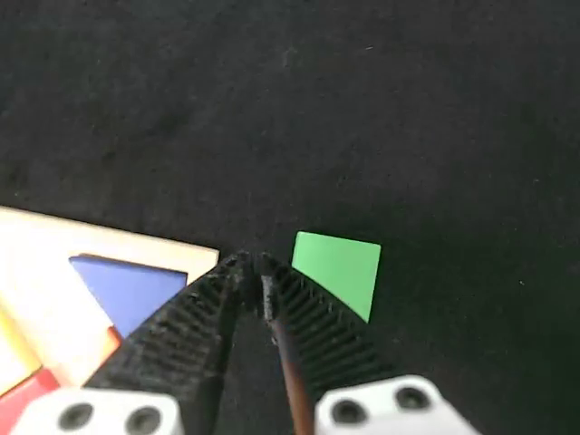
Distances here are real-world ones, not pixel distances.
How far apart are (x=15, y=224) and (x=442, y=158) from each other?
0.606ft

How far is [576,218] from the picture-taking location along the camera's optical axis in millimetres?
191

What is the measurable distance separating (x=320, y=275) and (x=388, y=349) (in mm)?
77

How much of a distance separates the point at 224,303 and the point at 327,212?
8.4 cm

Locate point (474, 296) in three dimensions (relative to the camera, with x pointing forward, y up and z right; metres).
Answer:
(0.187, -0.039, 0.086)

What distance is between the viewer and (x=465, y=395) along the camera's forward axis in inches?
7.39

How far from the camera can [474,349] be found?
188 mm

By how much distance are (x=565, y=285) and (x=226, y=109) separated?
0.175 meters

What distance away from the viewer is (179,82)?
0.176 meters

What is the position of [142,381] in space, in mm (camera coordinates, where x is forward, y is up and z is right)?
(82, -34, -28)

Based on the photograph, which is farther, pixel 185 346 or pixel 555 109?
pixel 555 109

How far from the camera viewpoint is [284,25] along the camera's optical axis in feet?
0.586

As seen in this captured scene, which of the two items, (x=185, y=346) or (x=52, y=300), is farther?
(x=52, y=300)

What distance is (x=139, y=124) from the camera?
0.175 m

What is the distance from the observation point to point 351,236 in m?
0.182

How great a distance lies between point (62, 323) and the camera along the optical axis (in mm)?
174
